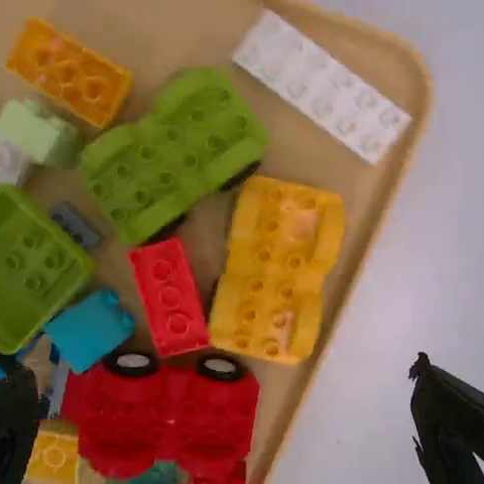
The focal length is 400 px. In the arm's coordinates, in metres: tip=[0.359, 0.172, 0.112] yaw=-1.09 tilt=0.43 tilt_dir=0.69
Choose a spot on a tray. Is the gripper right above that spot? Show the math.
Tray: pixel (196, 31)
Spot straight below the gripper: (246, 303)
Error right in the image ≈ -0.028 m
Error up in the image ≈ 0.150 m
Image right, in the arm's axes = (cos(yaw), sin(yaw)) = (cos(-1.09), sin(-1.09)) = (0.462, -0.887)
Image up, in the arm's axes = (-sin(yaw), cos(yaw)) = (0.887, 0.462)
Move = error right × image right + error up × image up = -0.028 × (0.462, -0.887) + 0.150 × (0.887, 0.462) = (0.120, 0.094) m
New position = tip + move = (0.359, 0.172) + (0.120, 0.094) = (0.479, 0.266) m
Length of the move = √(0.120² + 0.094²) = 0.152 m
Lined up (within 0.02 m)? 0.152 ≥ 0.02, so no
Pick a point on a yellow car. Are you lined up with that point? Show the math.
Yellow car: pixel (275, 268)
Spot straight below the gripper: (246, 303)
Error right in the image ≈ 0.015 m
Error up in the image ≈ 0.018 m
Image right, in the arm's axes = (cos(yaw), sin(yaw)) = (cos(-1.09), sin(-1.09)) = (0.462, -0.887)
Image up, in the arm's axes = (-sin(yaw), cos(yaw)) = (0.887, 0.462)
Move = error right × image right + error up × image up = 0.015 × (0.462, -0.887) + 0.018 × (0.887, 0.462) = (0.023, -0.005) m
New position = tip + move = (0.359, 0.172) + (0.023, -0.005) = (0.382, 0.167) m
Length of the move = √(0.023² + (-0.005)²) = 0.024 m
Lined up (within 0.02 m)? 0.024 ≥ 0.02, so no
